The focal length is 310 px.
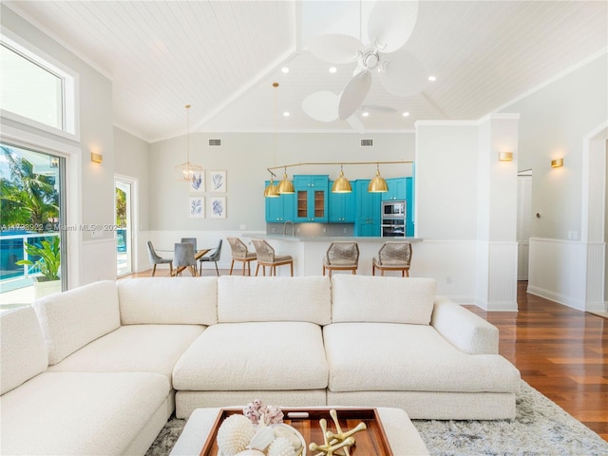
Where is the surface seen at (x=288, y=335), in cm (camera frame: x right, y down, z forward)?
(-11, 74, 213)

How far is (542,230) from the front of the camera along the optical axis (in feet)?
17.1

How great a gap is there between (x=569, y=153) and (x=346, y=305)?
4533 mm

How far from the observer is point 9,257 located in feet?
10.3

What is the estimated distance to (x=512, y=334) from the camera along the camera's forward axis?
341 centimetres

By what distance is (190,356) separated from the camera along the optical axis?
1859mm

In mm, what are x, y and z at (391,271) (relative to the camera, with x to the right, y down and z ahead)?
(1366, 672, 4820)

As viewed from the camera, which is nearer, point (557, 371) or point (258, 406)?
point (258, 406)

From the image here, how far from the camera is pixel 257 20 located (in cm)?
423

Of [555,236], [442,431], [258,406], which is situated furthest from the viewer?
[555,236]

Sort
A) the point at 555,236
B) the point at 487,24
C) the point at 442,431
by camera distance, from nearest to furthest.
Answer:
the point at 442,431 < the point at 487,24 < the point at 555,236

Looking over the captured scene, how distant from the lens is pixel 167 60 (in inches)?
177

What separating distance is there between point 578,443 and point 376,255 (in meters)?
3.14

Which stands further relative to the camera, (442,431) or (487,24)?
(487,24)

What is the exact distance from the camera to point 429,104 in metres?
6.50

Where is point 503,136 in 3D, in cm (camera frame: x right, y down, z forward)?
(277, -127, 429)

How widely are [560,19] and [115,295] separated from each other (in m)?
5.75

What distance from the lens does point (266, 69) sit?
5.75 meters

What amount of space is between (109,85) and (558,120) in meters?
6.72

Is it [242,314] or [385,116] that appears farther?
[385,116]

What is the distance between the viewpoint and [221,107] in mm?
6863

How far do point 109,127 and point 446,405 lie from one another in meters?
5.17

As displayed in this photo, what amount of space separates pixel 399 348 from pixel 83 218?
403 centimetres
